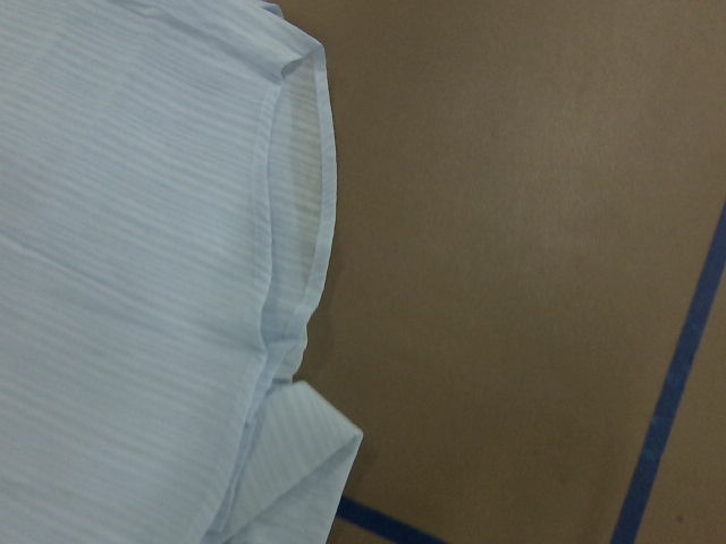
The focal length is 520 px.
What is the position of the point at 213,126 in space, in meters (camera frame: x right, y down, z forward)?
(-0.079, -0.076, 0.277)

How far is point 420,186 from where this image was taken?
10.59 inches

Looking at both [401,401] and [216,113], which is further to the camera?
[216,113]

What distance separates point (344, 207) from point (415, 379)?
92 millimetres

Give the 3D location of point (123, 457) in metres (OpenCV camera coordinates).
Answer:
(-0.112, 0.087, 0.243)

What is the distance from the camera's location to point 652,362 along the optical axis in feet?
0.825

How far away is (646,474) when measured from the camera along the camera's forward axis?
242 mm

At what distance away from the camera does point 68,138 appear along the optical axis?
0.902ft

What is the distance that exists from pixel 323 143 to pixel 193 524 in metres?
0.194

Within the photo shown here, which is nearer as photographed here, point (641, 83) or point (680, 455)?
point (680, 455)

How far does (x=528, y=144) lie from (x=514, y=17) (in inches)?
2.98

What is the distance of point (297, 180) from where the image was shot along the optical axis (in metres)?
0.270

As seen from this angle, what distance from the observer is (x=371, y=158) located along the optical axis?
10.73 inches

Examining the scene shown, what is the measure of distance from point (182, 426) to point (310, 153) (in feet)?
0.486

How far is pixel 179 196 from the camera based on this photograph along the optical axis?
26.8cm

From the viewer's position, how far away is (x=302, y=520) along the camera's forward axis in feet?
0.771

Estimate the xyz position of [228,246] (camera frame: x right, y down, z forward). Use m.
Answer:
(-0.068, -0.012, 0.263)

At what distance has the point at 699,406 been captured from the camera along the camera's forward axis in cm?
24.8

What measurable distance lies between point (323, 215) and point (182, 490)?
14.5 cm

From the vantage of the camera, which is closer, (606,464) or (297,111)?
(606,464)

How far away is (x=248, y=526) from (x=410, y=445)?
81 mm
